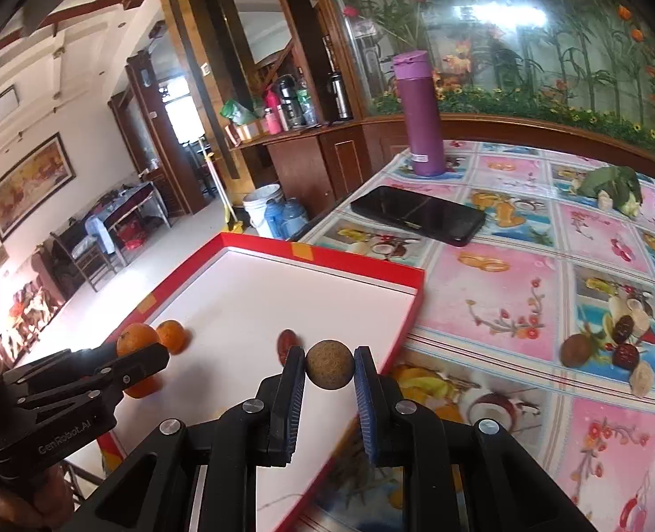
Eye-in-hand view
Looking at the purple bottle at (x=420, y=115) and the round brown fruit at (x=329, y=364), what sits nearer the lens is the round brown fruit.
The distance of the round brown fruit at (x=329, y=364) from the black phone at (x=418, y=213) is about 25.5 cm.
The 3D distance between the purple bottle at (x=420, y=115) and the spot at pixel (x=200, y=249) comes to 38.9 cm.
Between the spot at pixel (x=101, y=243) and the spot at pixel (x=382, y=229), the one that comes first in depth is the spot at pixel (x=382, y=229).
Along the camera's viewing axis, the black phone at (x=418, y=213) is 31.7 cm out.
